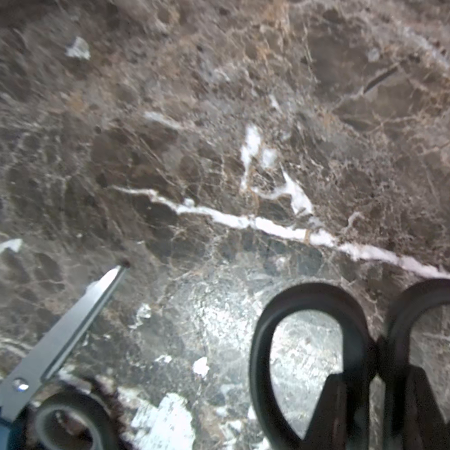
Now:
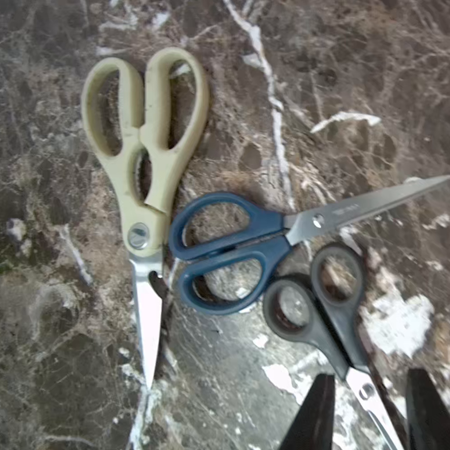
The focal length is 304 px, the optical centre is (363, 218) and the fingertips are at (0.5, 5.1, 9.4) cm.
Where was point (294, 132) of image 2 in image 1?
out of view
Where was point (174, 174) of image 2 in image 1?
out of view
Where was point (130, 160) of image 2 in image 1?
out of view
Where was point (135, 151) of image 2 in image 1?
out of view
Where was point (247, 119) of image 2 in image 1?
out of view
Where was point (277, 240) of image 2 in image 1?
out of view
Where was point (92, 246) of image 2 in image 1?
out of view
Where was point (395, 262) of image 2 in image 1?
[126, 376]
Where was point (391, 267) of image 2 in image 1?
[126, 383]
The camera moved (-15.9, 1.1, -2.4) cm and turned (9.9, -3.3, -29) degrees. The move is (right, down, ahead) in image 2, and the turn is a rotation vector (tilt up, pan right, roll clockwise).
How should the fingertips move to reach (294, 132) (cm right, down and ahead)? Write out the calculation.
Same point in image 1: out of view, so can't triangulate
Depth by eye ≈ 18.9 cm
Right of the camera ≈ -4.3 cm
Down from the camera ≈ -5.0 cm
Offset = (right, down, depth) - fingertips = (-4.3, -5.0, 18.9) - (0.5, 5.1, 9.4) = (-4.8, -10.1, 9.5) cm
Would the fingertips close on that exact spot? no
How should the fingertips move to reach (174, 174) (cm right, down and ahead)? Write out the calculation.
Same point in image 1: out of view, so can't triangulate
Depth by eye ≈ 19.0 cm
Right of the camera ≈ -11.8 cm
Down from the camera ≈ -2.6 cm
Offset = (right, down, depth) - fingertips = (-11.8, -2.6, 19.0) - (0.5, 5.1, 9.4) = (-12.3, -7.7, 9.6) cm
Would the fingertips close on that exact spot? no
